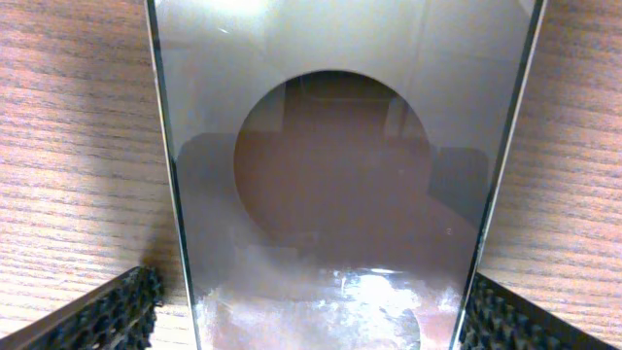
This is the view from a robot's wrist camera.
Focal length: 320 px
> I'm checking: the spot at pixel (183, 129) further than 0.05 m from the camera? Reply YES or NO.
YES
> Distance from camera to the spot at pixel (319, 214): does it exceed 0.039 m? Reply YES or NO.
YES
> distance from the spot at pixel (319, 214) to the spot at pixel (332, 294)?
About 0.025 m, straight-line.
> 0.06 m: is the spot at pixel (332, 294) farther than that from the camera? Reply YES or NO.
YES
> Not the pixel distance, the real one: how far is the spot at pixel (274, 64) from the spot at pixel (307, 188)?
It comes to 0.030 m.
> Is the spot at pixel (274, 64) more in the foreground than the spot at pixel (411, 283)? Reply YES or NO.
YES
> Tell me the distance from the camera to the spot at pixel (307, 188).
Its depth is about 0.078 m.
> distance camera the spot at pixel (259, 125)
0.073 m.
